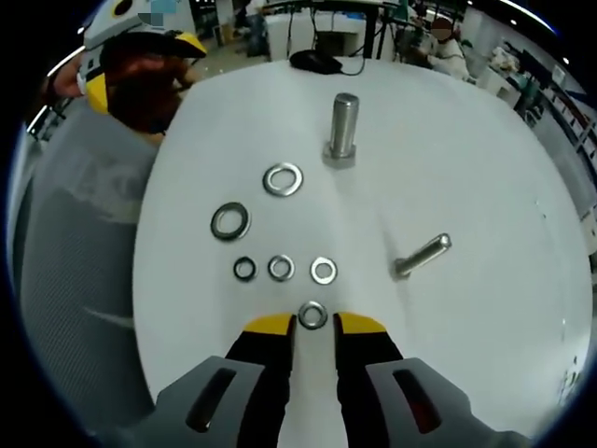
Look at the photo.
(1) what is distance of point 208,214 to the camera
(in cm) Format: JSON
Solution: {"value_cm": 15.9}
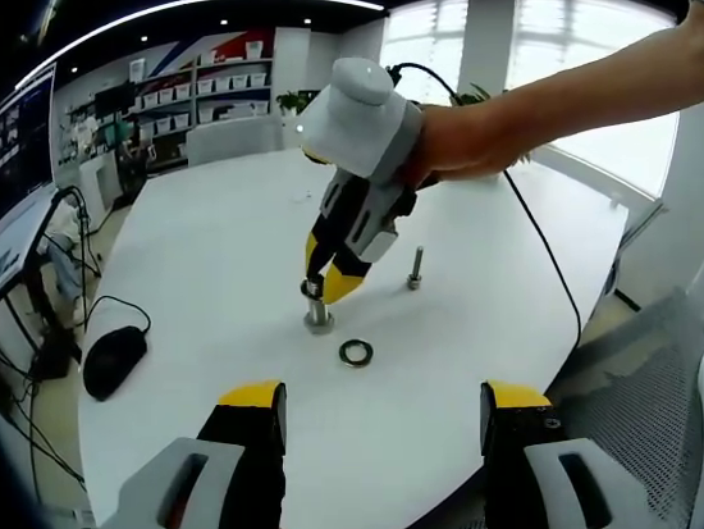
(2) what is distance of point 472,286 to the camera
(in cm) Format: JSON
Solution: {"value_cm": 37.1}
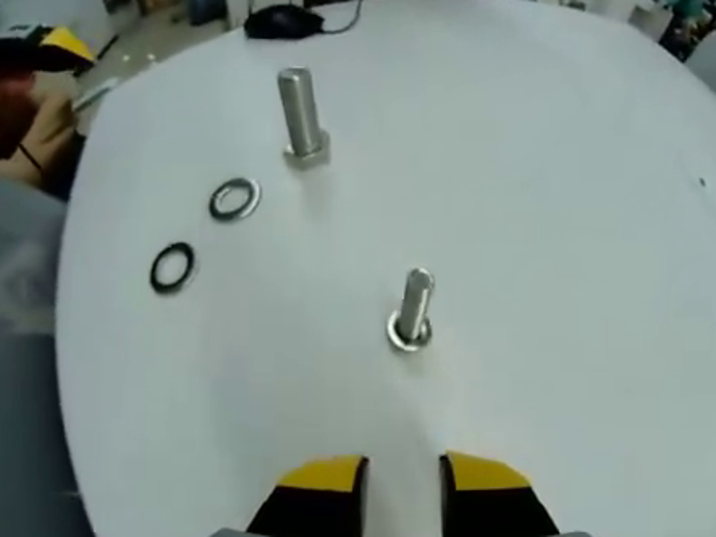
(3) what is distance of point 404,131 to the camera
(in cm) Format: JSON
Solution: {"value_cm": 23.4}
